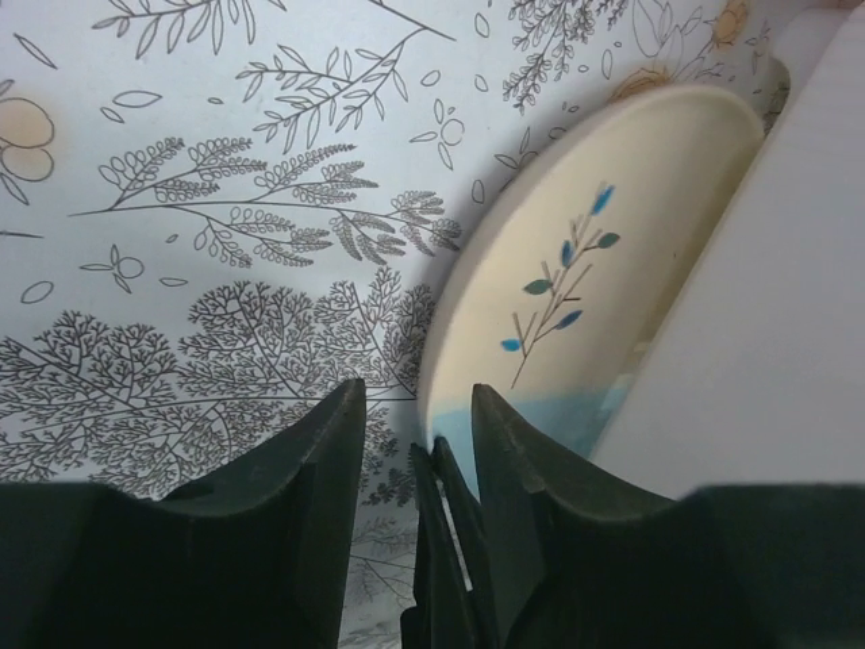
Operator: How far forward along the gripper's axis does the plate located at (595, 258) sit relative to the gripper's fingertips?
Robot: 8.2 centimetres
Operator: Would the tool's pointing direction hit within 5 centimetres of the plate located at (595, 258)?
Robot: No
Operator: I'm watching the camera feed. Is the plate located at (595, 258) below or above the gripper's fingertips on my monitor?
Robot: Above
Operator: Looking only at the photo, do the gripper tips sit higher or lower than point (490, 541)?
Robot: Higher
